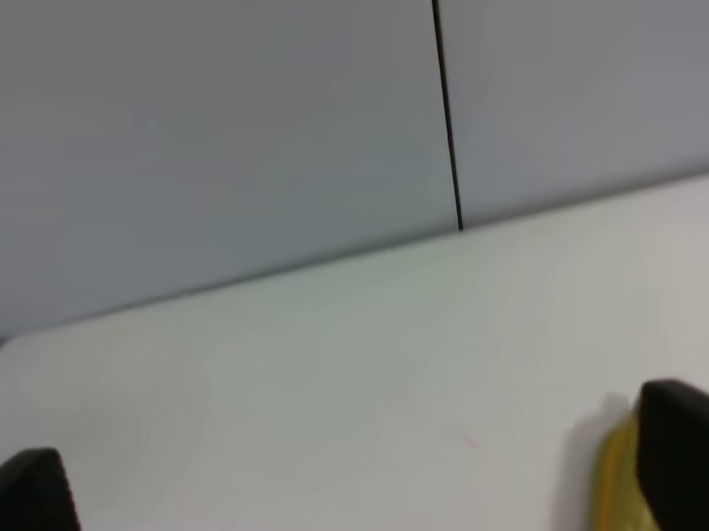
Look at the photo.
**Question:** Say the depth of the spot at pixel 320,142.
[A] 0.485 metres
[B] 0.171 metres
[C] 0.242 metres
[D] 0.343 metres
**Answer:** A

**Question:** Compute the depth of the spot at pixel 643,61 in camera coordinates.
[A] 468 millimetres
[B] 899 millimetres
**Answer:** A

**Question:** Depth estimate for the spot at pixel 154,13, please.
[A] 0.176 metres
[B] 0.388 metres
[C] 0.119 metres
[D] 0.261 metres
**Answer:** B

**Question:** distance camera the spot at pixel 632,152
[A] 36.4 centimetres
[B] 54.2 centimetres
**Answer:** B

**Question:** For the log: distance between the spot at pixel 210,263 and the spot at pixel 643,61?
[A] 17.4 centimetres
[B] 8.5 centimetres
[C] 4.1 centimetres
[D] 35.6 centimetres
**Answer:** D

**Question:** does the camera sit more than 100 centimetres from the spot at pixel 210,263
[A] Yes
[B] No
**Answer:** B

